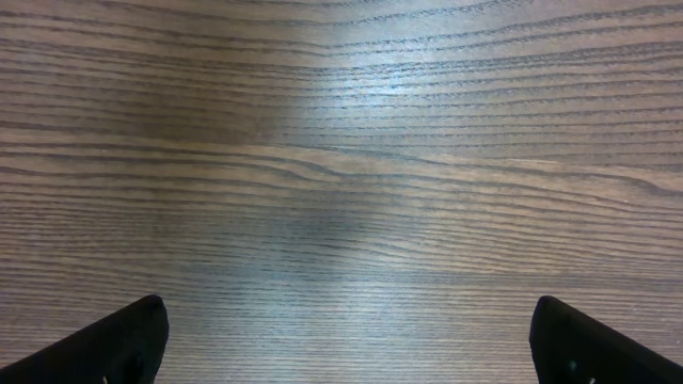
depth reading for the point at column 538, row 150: 19.9cm
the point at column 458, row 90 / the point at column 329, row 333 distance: 16.7cm
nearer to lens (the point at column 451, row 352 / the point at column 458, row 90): the point at column 458, row 90
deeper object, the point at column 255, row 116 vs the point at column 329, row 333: the point at column 329, row 333
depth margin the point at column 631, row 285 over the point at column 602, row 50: 5.1cm
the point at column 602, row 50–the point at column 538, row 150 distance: 6.1cm
